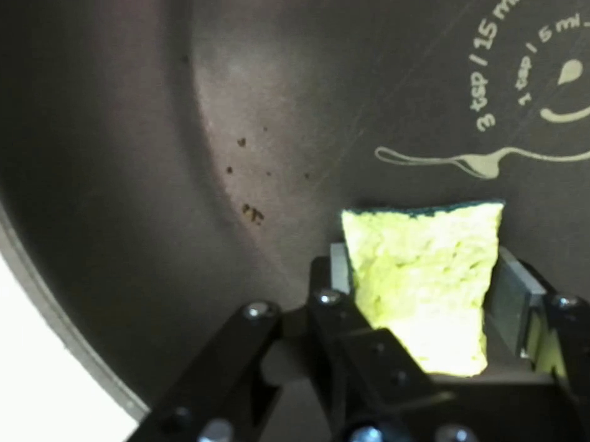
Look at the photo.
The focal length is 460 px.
measured depth of the sponge located at <424, 284>	14.6 cm.
farther from lens, the spot at <35, 74> or the dark pan located at <119, 185>	The dark pan located at <119, 185>.
depth at the spot at <126, 330>	14.1 cm.
est. distance the dark pan located at <119, 185> to the sponge located at <424, 284>	10.2 cm.
dist the spot at <211, 115> to the spot at <155, 209>	3.7 cm.
